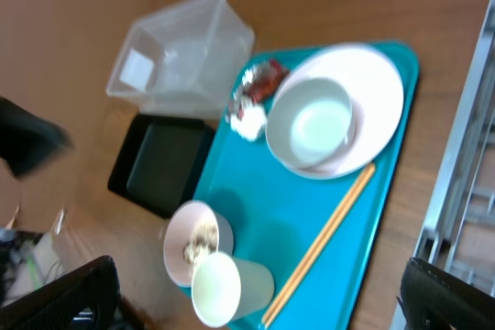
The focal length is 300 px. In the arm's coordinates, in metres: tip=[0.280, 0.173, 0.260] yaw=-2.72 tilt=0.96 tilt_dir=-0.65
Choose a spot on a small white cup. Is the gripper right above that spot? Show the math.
Small white cup: at (231, 280)
Where the gripper would land: (410, 279)
Error right in the image ≈ -0.171 m
Error up in the image ≈ -0.002 m
Image right, in the arm's axes = (cos(yaw), sin(yaw)) = (cos(-2.72), sin(-2.72)) = (-0.912, -0.409)
Image up, in the arm's axes = (-sin(yaw), cos(yaw)) = (0.409, -0.912)
Move = error right × image right + error up × image up = -0.171 × (-0.912, -0.409) + (-0.002) × (0.409, -0.912) = (0.155, 0.072) m
Goal = tip + move = (0.280, 0.173) + (0.155, 0.072) = (0.435, 0.245) m
Length of the move = √(0.155² + 0.072²) = 0.171 m
Lined up (within 0.02 m)? 0.171 ≥ 0.02, so no
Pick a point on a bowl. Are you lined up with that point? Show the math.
Bowl: at (311, 125)
Where the gripper would land: (410, 279)
Error right in the image ≈ -0.094 m
Error up in the image ≈ 0.203 m
Image right, in the arm's axes = (cos(yaw), sin(yaw)) = (cos(-2.72), sin(-2.72)) = (-0.912, -0.409)
Image up, in the arm's axes = (-sin(yaw), cos(yaw)) = (0.409, -0.912)
Move = error right × image right + error up × image up = -0.094 × (-0.912, -0.409) + 0.203 × (0.409, -0.912) = (0.169, -0.147) m
Goal = tip + move = (0.280, 0.173) + (0.169, -0.147) = (0.449, 0.026) m
Length of the move = √(0.169² + (-0.147)²) = 0.224 m
Lined up (within 0.02 m)? 0.224 ≥ 0.02, so no
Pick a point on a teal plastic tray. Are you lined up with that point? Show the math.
Teal plastic tray: at (276, 205)
Where the gripper would land: (410, 279)
Error right in the image ≈ -0.159 m
Error up in the image ≈ 0.098 m
Image right, in the arm's axes = (cos(yaw), sin(yaw)) = (cos(-2.72), sin(-2.72)) = (-0.912, -0.409)
Image up, in the arm's axes = (-sin(yaw), cos(yaw)) = (0.409, -0.912)
Move = error right × image right + error up × image up = -0.159 × (-0.912, -0.409) + 0.098 × (0.409, -0.912) = (0.185, -0.024) m
Goal = tip + move = (0.280, 0.173) + (0.185, -0.024) = (0.465, 0.149) m
Length of the move = √(0.185² + (-0.024)²) = 0.187 m
Lined up (within 0.02 m)? 0.187 ≥ 0.02, so no
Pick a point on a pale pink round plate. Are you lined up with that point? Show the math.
Pale pink round plate: at (351, 63)
Where the gripper would land: (410, 279)
Error right in the image ≈ -0.025 m
Error up in the image ≈ 0.270 m
Image right, in the arm's axes = (cos(yaw), sin(yaw)) = (cos(-2.72), sin(-2.72)) = (-0.912, -0.409)
Image up, in the arm's axes = (-sin(yaw), cos(yaw)) = (0.409, -0.912)
Move = error right × image right + error up × image up = -0.025 × (-0.912, -0.409) + 0.270 × (0.409, -0.912) = (0.133, -0.236) m
Goal = tip + move = (0.280, 0.173) + (0.133, -0.236) = (0.413, -0.063) m
Length of the move = √(0.133² + (-0.236)²) = 0.271 m
Lined up (within 0.02 m)? 0.271 ≥ 0.02, so no
